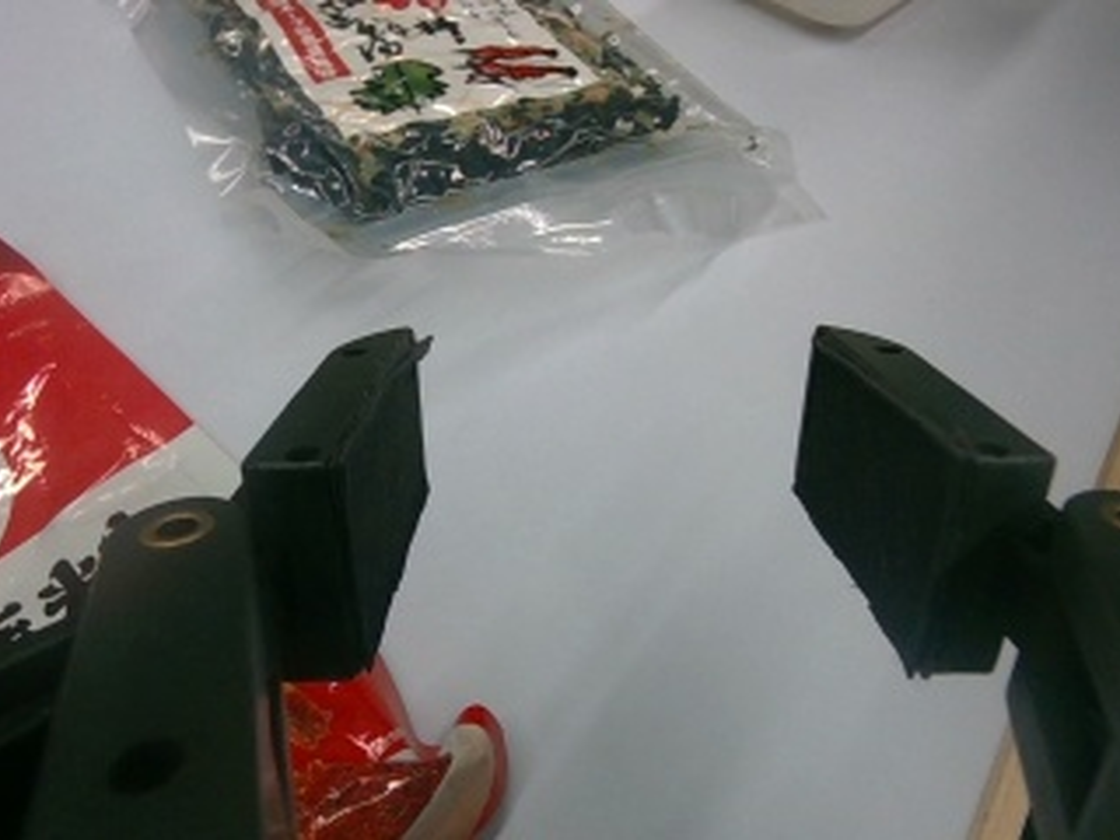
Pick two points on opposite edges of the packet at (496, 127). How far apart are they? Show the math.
True size ≈ 19.0 cm
Opposite edges: (190, 127), (757, 127)
Apparent size = 757 - 190 = 567 px
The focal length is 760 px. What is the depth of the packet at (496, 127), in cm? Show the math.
Depth = focal length · true size / apparent size = 760 · 19.0 / 567 = 25.5 cm
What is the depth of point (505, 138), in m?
0.25
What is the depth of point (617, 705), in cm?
15.8
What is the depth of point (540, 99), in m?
0.26
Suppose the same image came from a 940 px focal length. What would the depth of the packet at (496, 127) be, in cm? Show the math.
Depth = focal length · true size / apparent size = 940 · 19.0 / 567 = 31.5 cm
